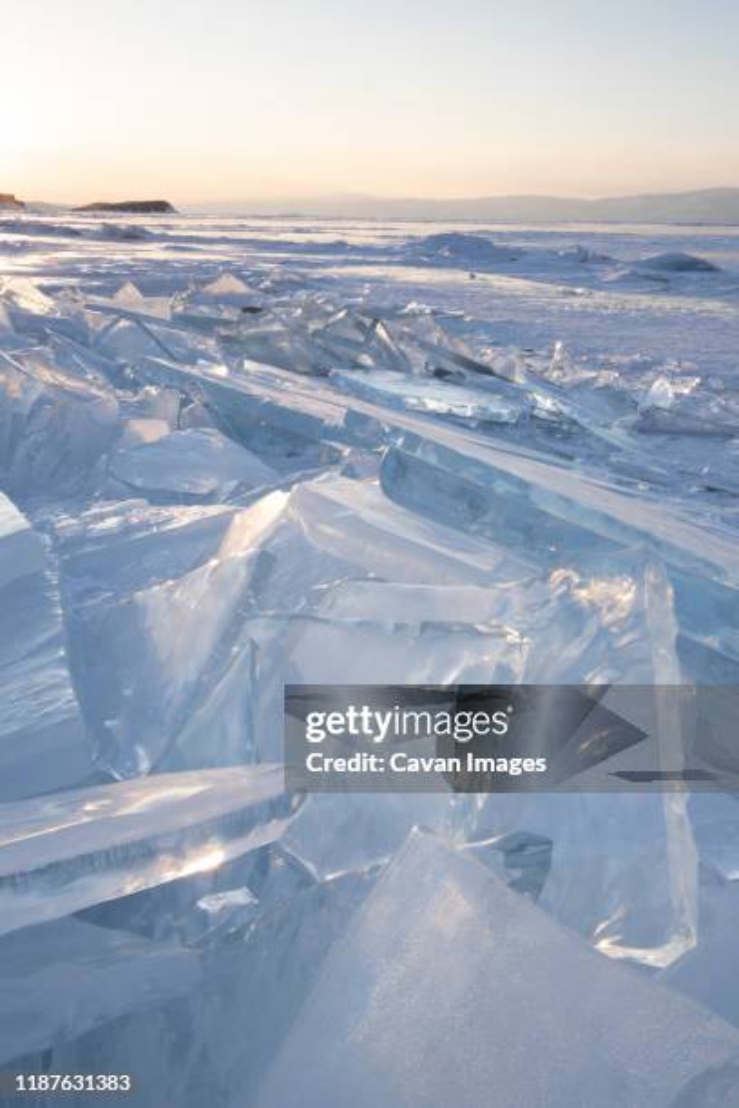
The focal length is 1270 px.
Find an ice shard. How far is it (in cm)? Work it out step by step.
Location: (189, 468)
Edge pixels: (109, 468), (274, 471)
Apparent size = √((274 - 109)² + (471 - 468)²) = 165 px
Physical size ≈ 50.0 cm
Distance from the camera = focal length · physical size / apparent size = 1270 · 50.0 / 165 = 384.8 cm
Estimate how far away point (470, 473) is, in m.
3.09
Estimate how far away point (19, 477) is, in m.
3.94
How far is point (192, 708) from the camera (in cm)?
232.0
